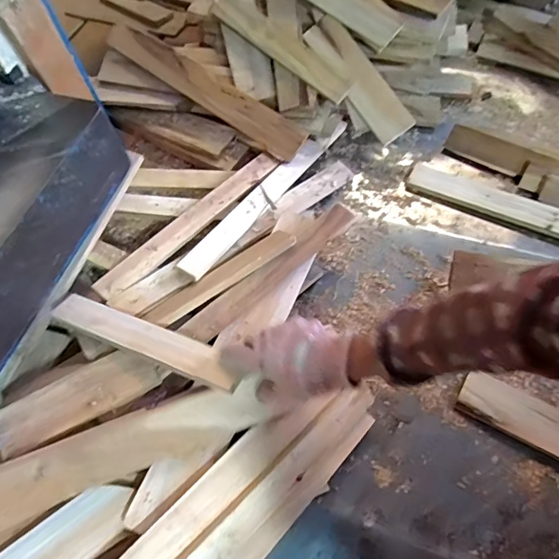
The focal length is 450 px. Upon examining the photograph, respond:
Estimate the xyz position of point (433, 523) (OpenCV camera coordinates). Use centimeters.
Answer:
(20.0, 31.7, 58.8)

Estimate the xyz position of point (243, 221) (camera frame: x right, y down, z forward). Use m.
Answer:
(-0.061, -0.097, 0.764)

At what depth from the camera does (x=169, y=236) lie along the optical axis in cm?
74.2

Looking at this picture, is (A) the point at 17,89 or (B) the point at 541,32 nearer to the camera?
(A) the point at 17,89

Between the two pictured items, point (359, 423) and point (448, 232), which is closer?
point (359, 423)

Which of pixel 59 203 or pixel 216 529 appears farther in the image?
pixel 59 203

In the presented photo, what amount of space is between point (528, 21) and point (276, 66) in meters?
0.575

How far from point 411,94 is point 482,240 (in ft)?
1.154

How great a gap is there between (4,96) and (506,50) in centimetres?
97.2

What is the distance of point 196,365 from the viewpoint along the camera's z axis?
58.1cm

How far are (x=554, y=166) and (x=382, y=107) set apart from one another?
318mm

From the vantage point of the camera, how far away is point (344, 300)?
752 millimetres

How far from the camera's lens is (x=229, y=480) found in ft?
1.831

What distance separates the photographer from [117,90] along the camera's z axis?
0.950 m

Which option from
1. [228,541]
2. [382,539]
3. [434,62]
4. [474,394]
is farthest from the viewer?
[434,62]

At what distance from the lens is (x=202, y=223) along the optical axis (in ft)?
2.528

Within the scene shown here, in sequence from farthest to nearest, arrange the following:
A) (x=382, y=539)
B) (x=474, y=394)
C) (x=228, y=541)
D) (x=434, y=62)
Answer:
1. (x=434, y=62)
2. (x=474, y=394)
3. (x=382, y=539)
4. (x=228, y=541)

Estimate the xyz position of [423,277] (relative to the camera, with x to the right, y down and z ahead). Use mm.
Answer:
(243, -4, 765)

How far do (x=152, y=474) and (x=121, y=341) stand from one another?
17.6 cm

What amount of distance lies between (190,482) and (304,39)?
803 millimetres

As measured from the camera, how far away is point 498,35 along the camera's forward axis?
38.70 inches

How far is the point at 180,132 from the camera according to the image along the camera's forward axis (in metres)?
0.921

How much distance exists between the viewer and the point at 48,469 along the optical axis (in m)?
0.527
